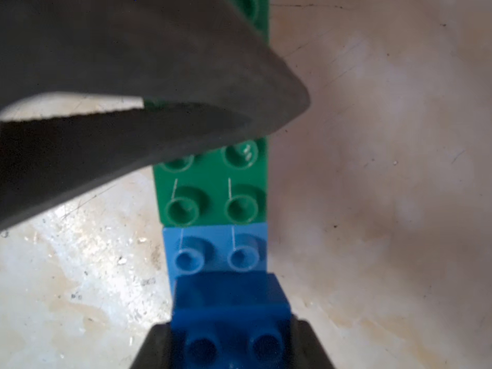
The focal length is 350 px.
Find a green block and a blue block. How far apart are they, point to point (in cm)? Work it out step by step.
Green block: pixel (211, 187), depth ≈ 10.6 cm
Blue block: pixel (231, 312), depth ≈ 9.3 cm
Offset in the image plane ≈ 3.1 cm
Depth offset = 10.6 - 9.3 = 1.3 cm
Total distance = sqrt(offset in the image plane^2 + depth offset^2) = sqrt(3.1^2 + 1.3^2) = 3.4 cm
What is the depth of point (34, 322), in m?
0.185
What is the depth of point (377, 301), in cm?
18.4
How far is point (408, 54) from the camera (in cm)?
18.0
